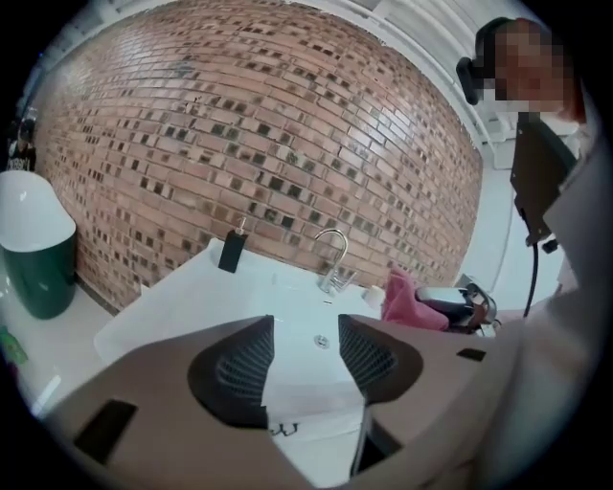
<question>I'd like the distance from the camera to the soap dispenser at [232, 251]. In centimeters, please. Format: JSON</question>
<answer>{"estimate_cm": 44.4}</answer>
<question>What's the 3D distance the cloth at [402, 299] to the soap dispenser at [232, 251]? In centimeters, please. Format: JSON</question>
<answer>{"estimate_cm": 46.8}</answer>
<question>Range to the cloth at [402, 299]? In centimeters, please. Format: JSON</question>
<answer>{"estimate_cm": 14.5}</answer>
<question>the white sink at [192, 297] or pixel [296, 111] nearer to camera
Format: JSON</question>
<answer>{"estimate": "white sink at [192, 297]"}</answer>
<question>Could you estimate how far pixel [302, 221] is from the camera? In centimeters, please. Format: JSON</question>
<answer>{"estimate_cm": 59.9}</answer>
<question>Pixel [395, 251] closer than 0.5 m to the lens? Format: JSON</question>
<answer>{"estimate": false}</answer>
